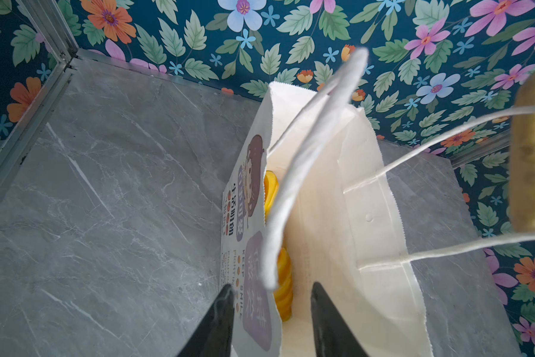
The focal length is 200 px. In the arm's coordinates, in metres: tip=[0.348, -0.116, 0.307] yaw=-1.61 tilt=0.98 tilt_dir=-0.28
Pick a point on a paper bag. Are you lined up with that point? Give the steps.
Paper bag: pixel (381, 303)
Where the gripper would land if lowered straight down: (244, 295)
Error right in the image: about 0.113 m
Error up in the image: about -0.008 m
Image right, in the arm's axes = (cos(yaw), sin(yaw)) = (cos(-1.61), sin(-1.61)) = (-0.039, -0.999)
Image up, in the arm's axes = (-sin(yaw), cos(yaw)) = (0.999, -0.039)
Move = error right * image right + error up * image up = 0.113 * (-0.039, -0.999) + (-0.008) * (0.999, -0.039) = (-0.012, -0.113) m
New position = tip + move = (0.348, -0.116) + (-0.012, -0.113) = (0.336, -0.229) m
Length of the move = sqrt((-0.012)^2 + (-0.113)^2) = 0.114 m
Lined up (within 0.02 m)? 0.114 >= 0.02, so no
